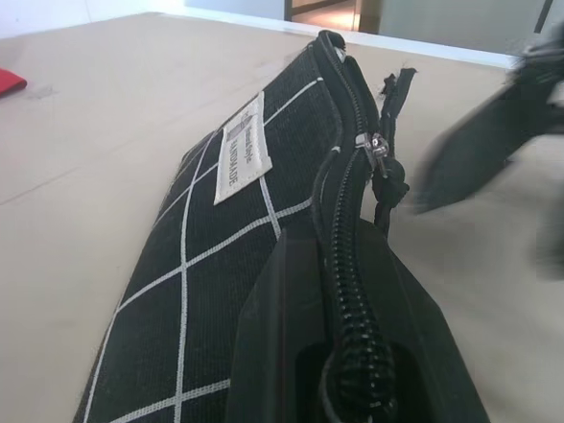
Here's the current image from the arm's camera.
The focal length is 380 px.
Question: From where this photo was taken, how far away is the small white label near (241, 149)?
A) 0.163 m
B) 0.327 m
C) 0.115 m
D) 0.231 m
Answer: A

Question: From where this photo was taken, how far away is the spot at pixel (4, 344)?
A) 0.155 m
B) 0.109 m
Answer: A

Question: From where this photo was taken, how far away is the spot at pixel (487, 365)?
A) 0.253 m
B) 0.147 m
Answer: B

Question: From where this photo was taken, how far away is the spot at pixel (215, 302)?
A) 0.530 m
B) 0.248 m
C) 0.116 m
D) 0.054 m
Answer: C

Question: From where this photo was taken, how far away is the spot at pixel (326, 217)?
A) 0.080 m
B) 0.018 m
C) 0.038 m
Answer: A

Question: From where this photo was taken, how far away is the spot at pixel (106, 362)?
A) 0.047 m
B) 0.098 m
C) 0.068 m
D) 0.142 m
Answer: D

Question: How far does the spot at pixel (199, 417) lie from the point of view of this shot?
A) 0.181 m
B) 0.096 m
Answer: B

